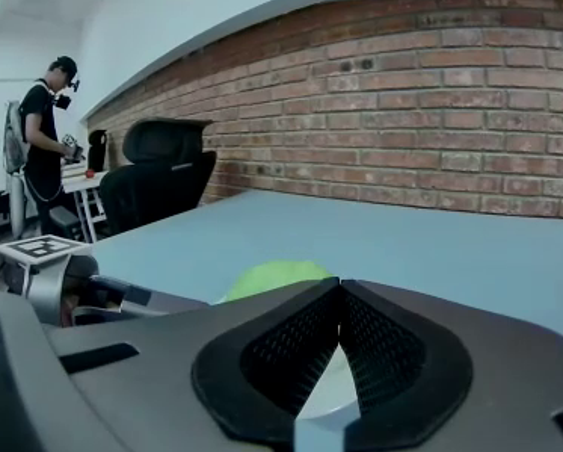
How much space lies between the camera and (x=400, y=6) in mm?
371

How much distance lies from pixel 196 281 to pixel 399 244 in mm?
380

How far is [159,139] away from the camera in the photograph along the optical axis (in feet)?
2.163

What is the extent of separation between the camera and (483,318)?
2.49 inches

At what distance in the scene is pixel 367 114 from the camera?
55.9 cm

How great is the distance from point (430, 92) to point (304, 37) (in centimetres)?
45.8

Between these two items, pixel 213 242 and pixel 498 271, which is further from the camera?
pixel 213 242

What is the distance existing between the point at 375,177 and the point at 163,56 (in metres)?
1.160

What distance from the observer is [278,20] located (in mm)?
611

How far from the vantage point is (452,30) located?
12.75 inches

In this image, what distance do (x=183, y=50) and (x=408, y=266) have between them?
4.028 ft

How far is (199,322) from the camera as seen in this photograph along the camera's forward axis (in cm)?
8.2

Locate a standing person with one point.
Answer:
[44,142]

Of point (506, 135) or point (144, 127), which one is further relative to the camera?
point (144, 127)

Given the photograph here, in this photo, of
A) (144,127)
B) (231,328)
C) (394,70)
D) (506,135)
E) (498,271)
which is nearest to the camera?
(231,328)

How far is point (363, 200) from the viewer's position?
0.669 metres

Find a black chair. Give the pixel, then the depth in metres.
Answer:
(165, 164), 0.714 metres

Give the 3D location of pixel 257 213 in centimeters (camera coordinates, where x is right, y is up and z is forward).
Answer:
(-7.0, 3.4, 68.1)

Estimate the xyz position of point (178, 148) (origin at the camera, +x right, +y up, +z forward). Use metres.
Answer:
(-0.344, 0.234, 0.716)
